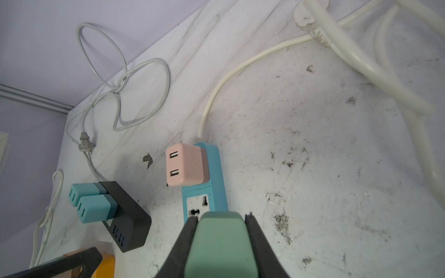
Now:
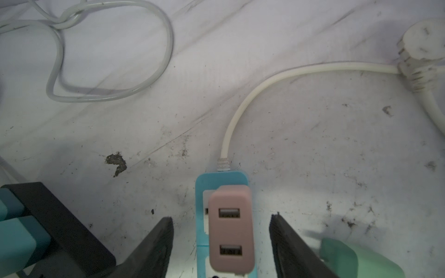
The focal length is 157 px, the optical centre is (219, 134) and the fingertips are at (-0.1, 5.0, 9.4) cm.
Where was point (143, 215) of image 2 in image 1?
[162, 188]
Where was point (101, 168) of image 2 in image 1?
[141, 165]
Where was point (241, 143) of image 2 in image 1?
[211, 126]
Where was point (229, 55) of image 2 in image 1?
[201, 72]
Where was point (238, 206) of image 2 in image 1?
[176, 150]
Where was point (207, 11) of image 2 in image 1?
[186, 49]
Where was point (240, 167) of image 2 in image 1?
[213, 143]
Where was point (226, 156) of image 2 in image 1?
[200, 136]
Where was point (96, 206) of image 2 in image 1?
[140, 188]
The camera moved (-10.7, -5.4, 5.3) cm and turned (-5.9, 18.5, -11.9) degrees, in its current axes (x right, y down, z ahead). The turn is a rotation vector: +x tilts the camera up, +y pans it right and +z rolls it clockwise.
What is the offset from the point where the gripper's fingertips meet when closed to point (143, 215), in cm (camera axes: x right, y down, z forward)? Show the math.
Same point in image 1: (162, 188)
Lens distortion: small
With the camera's turn undone = (162, 188) rotated by (5.9, -18.5, 11.9) degrees = (87, 159)
Shift in x = 87 - 143 = -56 px
Pixels from centre = 87 - 219 = -132 px
Depth = (focal length * move right - pixels from centre * move ahead) / shift = (157 * (-10.7) - (-132) * 5.3) / (-56) = (-1679.9 - (-699.6)) / (-56) = -980.3 / (-56) = 17.5 cm
Right of the camera: about -8.6 cm
Down from the camera: about 8.5 cm
Offset = (right, down, depth) - fingertips = (-8.6, 8.5, 17.5) - (-0.1, 5.0, 9.4) = (-8.5, 3.5, 8.1) cm
Would closing now pinch that exact spot? no
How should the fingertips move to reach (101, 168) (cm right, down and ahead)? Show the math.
Same point in image 1: (141, 165)
Lens distortion: small
With the camera's turn undone = (141, 165) rotated by (5.9, -18.5, 11.9) degrees = (60, 127)
Shift in x = 60 - 101 = -41 px
Pixels from centre = 60 - 219 = -159 px
Depth = (focal length * move right - pixels from centre * move ahead) / shift = (157 * (-10.7) - (-159) * 5.3) / (-41) = (-1679.9 - (-842.7)) / (-41) = -837.2 / (-41) = 20.4 cm
Right of the camera: about -15.4 cm
Down from the camera: about 4.1 cm
Offset = (right, down, depth) - fingertips = (-15.4, 4.1, 20.4) - (-0.1, 5.0, 9.4) = (-15.3, -0.9, 11.0) cm
Would closing now pinch that exact spot? no
